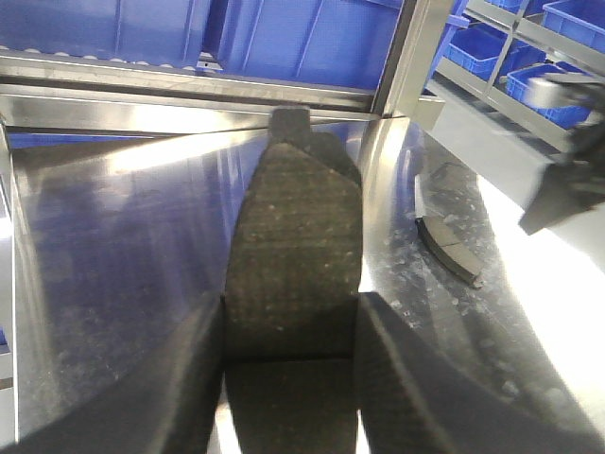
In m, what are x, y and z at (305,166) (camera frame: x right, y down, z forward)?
(0.003, -0.009, 0.104)

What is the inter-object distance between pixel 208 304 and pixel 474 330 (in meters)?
0.400

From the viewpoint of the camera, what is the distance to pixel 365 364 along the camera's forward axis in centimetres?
9.7

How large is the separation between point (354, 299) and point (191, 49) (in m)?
0.682

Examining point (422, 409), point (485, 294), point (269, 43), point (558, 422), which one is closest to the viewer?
point (422, 409)

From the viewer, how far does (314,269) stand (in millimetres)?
106

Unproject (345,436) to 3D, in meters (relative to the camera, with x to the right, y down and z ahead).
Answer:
(0.013, 0.056, 0.115)

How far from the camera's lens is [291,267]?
105 millimetres

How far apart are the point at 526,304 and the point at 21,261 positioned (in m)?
0.492

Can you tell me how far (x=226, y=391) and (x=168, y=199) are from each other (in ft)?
1.427

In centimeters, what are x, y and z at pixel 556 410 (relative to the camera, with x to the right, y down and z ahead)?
(22.1, 16.9, 38.9)

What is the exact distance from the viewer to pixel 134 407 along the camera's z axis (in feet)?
0.219

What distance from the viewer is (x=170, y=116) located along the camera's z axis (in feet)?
2.055

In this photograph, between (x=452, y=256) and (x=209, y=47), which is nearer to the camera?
(x=452, y=256)

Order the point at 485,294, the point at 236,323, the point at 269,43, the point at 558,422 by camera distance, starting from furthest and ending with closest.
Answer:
the point at 269,43, the point at 485,294, the point at 558,422, the point at 236,323

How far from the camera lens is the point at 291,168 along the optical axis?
104 mm

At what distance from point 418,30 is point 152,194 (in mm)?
470

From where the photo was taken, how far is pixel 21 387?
1.081ft

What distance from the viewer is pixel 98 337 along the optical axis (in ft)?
1.215

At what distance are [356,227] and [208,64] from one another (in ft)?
2.313

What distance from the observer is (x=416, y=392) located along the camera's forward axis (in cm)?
7.0

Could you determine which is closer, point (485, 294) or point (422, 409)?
point (422, 409)

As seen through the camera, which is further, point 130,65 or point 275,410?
point 130,65
